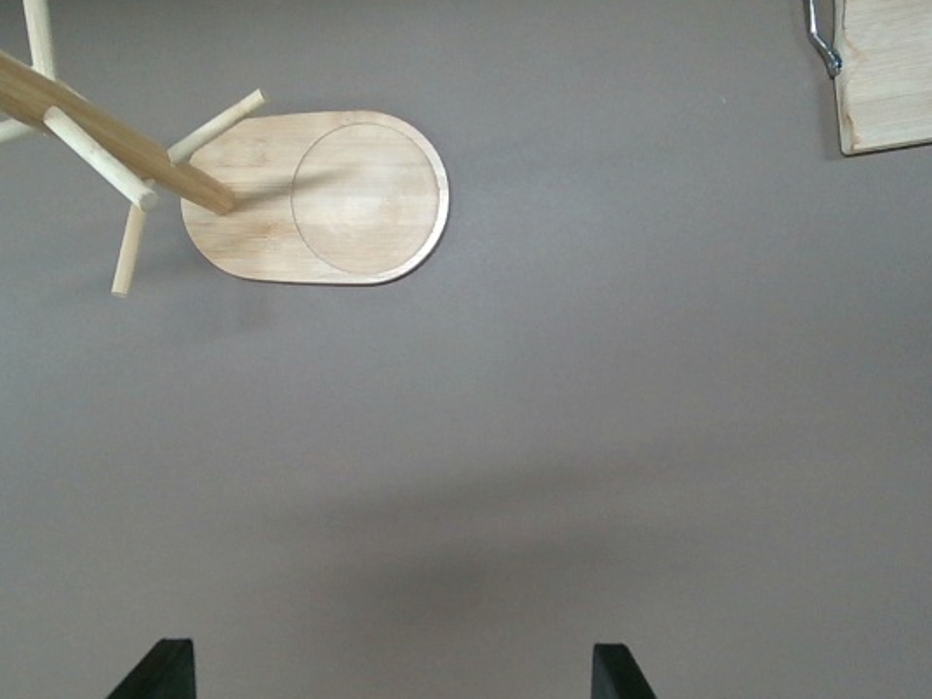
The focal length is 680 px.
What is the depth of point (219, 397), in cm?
57.2
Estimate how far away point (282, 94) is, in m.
0.542
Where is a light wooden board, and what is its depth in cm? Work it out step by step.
Pixel: (341, 192)
Opposite edges: (237, 198), (447, 198)
Span in pixels = 447 - 237 = 210 px
Actual span ≈ 17.1 cm
Depth = focal length * actual span / span in pixels = 680 * 17.1 / 210 = 55.4 cm
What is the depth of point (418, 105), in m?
0.537
